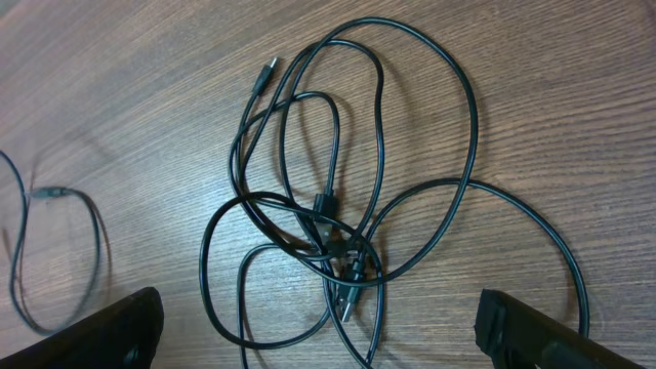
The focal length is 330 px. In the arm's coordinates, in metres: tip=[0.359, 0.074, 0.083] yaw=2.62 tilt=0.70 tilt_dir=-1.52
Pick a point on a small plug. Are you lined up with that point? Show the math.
Small plug: at (264, 76)
Spot straight below the gripper: (393, 272)
Gap right in the image ≈ -0.086 m
Gap up in the image ≈ 0.126 m
Image right, in the arm's axes = (cos(yaw), sin(yaw)) = (cos(2.62), sin(2.62)) = (-0.867, 0.498)
Image up, in the arm's axes = (-sin(yaw), cos(yaw)) = (-0.498, -0.867)
Move = gap right × image right + gap up × image up = -0.086 × (-0.867, 0.498) + 0.126 × (-0.498, -0.867) = (0.012, -0.152) m
Goal = tip + move = (0.359, 0.074) + (0.012, -0.152) = (0.371, -0.078) m
Length of the move = √(0.012² + (-0.152)²) = 0.152 m
Lined up (within 0.02 m)? 0.152 ≥ 0.02, so no
